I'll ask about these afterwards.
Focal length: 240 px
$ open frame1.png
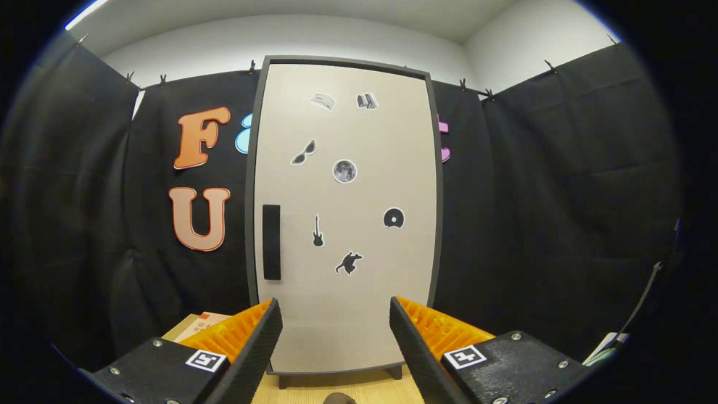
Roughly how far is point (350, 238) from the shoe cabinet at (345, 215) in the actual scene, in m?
about 0.044 m
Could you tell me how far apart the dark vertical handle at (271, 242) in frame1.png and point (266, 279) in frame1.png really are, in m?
about 0.081 m
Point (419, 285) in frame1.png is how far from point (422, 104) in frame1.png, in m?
about 0.423 m
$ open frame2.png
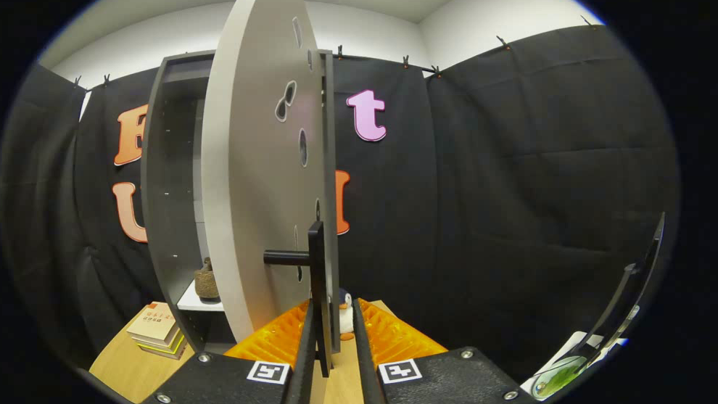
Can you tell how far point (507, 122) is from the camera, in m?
about 0.701 m
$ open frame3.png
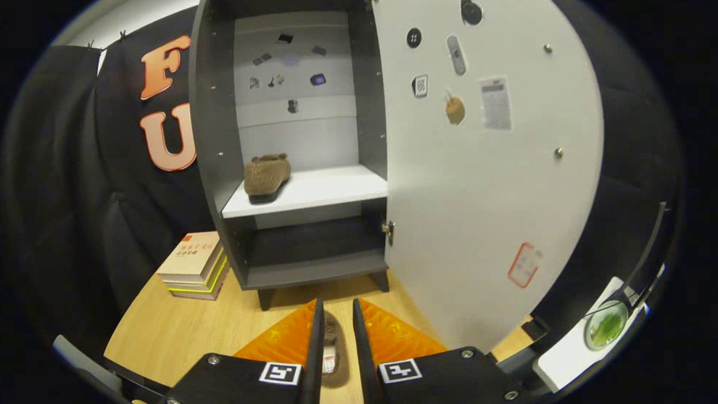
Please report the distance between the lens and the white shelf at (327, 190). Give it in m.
about 0.491 m
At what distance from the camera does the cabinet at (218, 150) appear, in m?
about 0.407 m
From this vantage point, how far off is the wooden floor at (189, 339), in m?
about 0.341 m
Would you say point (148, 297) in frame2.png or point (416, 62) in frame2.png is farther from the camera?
point (416, 62) in frame2.png
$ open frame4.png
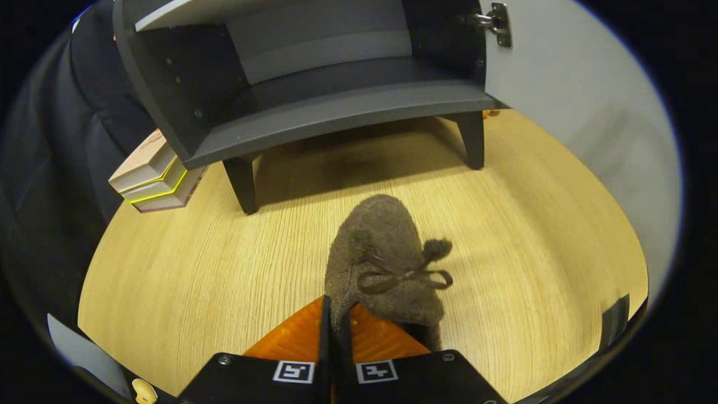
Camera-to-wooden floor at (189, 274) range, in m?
about 0.221 m
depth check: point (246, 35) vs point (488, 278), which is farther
point (246, 35)
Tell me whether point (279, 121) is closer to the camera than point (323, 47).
yes
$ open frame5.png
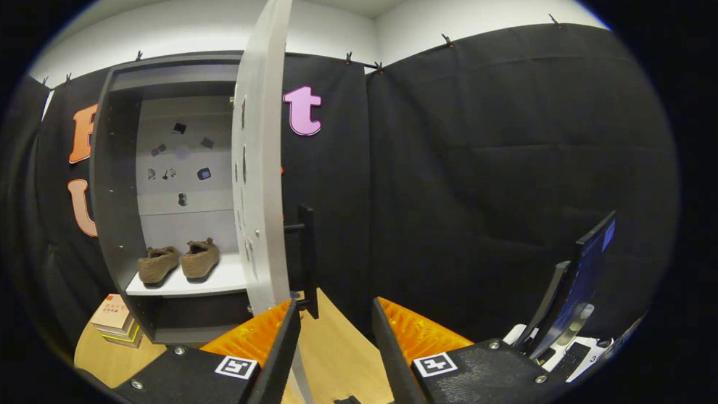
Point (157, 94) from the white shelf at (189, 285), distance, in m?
about 0.618 m
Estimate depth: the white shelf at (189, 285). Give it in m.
about 0.435 m
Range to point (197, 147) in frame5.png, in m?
about 0.616 m
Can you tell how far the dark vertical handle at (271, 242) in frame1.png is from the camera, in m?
about 0.350 m
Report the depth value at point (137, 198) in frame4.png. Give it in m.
about 0.283 m
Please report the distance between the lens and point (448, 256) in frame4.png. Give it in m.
about 0.204 m
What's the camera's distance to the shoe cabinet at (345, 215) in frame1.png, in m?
about 0.403 m
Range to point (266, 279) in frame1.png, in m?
about 0.358 m
